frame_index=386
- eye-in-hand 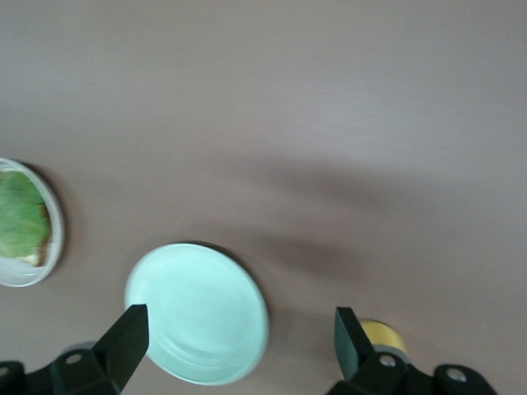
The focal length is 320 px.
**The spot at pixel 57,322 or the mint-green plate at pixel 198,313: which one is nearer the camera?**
The mint-green plate at pixel 198,313.

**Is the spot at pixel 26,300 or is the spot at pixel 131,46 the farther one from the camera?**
The spot at pixel 26,300.

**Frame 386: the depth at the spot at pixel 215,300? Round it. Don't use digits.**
Forty-two centimetres.

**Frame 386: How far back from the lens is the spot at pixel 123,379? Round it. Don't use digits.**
Twelve centimetres.

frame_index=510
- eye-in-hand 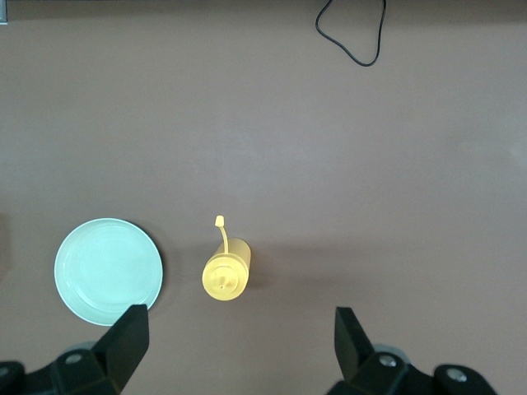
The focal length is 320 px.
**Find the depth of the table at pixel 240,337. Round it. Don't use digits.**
Sixty centimetres.

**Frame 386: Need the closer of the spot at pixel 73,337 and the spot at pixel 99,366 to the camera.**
The spot at pixel 99,366.

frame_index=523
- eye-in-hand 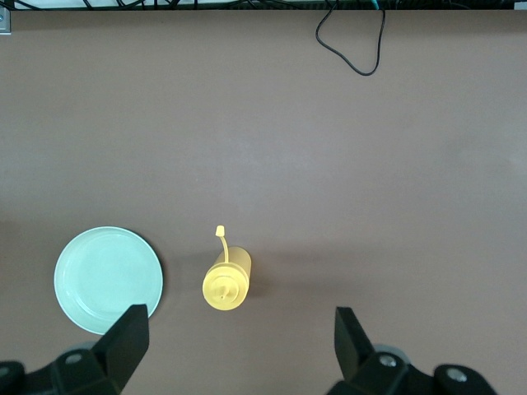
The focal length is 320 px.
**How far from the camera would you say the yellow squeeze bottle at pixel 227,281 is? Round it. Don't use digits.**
Forty-three centimetres.

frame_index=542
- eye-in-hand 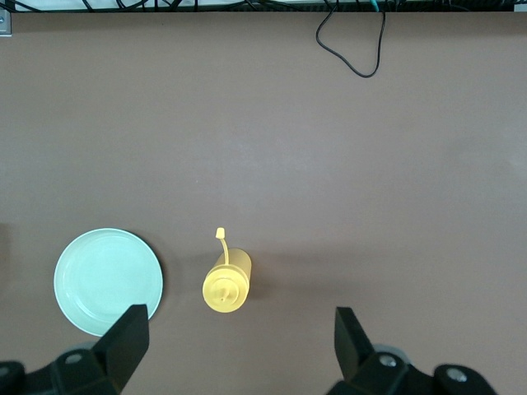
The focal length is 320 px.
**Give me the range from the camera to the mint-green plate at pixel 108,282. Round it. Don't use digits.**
Fifty-nine centimetres.

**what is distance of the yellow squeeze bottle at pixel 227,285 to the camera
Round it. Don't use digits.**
Forty-two centimetres.

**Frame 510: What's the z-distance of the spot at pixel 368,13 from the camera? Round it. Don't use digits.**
Fifty-nine centimetres.

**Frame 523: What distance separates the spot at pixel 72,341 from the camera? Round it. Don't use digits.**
Sixty centimetres.

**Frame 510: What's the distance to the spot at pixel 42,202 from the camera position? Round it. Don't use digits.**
Sixty centimetres.

